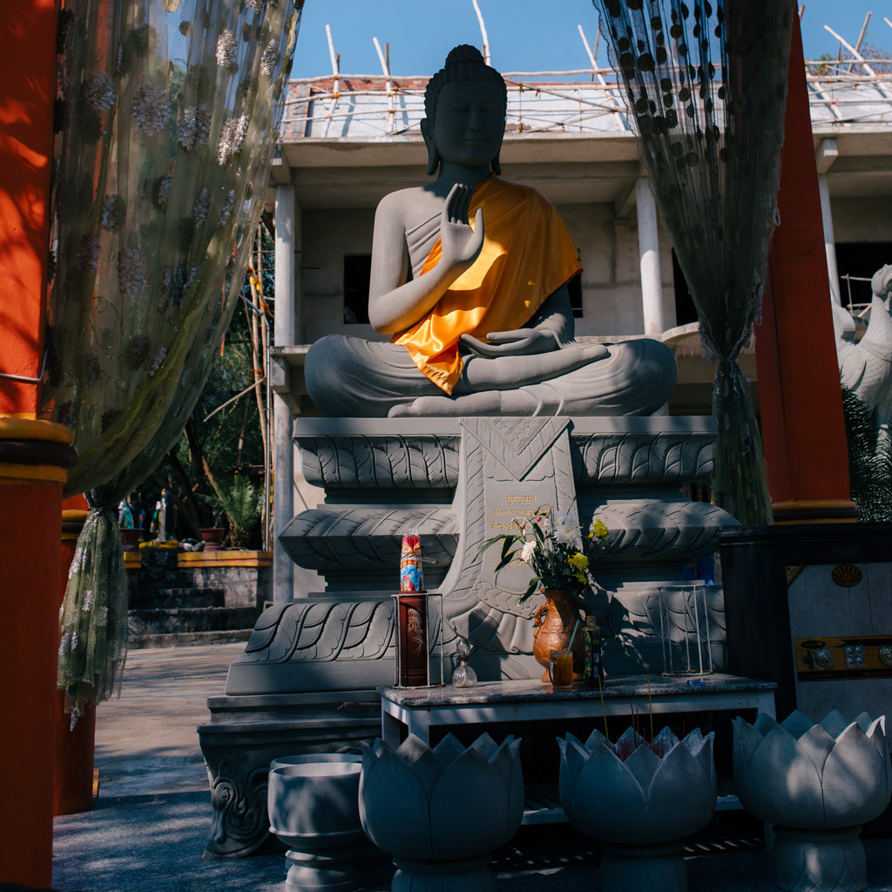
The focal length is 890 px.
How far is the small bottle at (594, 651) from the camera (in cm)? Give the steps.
Endpoints: (592, 615), (594, 686)
Physical size ≈ 22.8 cm
Size in pixels = sqrt((594 - 592)^2 + (686 - 615)^2) = 71 px
Distance = focal length * physical size / size in pixels = 890 * 22.8 / 71 = 285.8 cm
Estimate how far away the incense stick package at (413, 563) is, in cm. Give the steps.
Endpoints: (410, 535), (411, 592)
Physical size ≈ 20.1 cm
Size in pixels = sqrt((411 - 410)^2 + (592 - 535)^2) = 57 px
Distance = focal length * physical size / size in pixels = 890 * 20.1 / 57 = 313.8 cm
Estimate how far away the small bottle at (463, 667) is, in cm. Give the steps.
Endpoints: (461, 637), (461, 687)
Physical size ≈ 16.7 cm
Size in pixels = 687 - 637 = 50 px
Distance = focal length * physical size / size in pixels = 890 * 16.7 / 50 = 297.3 cm
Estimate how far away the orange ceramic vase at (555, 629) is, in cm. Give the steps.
Endpoints: (573, 593), (573, 679)
Physical size ≈ 29.2 cm
Size in pixels = 679 - 593 = 86 px
Distance = focal length * physical size / size in pixels = 890 * 29.2 / 86 = 302.2 cm
